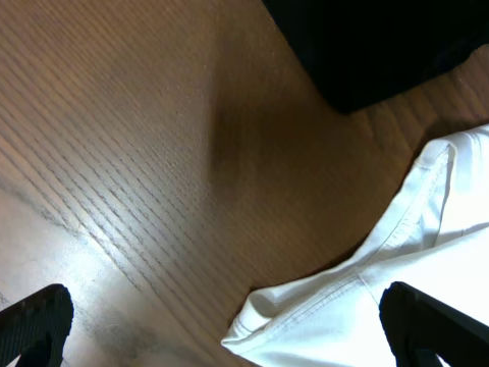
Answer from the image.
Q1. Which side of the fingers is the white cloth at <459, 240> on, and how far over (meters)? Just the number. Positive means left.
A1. -0.155

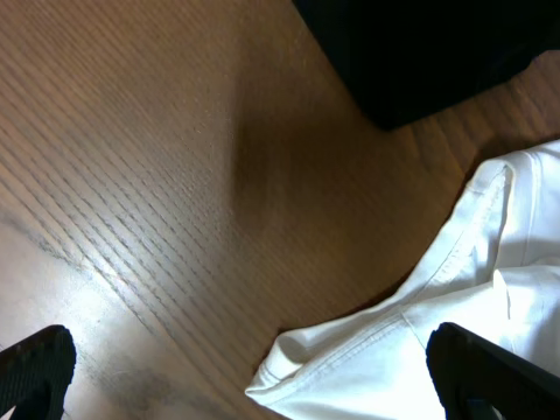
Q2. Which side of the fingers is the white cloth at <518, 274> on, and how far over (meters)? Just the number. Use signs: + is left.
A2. -0.155

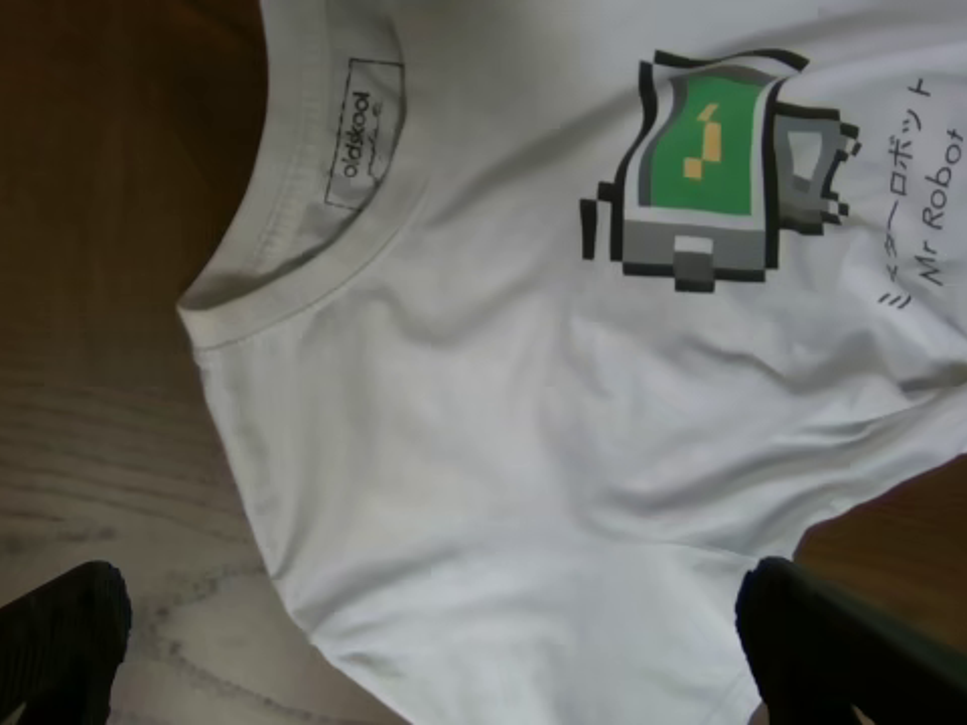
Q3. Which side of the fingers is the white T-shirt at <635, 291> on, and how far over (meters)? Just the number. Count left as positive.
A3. -0.089

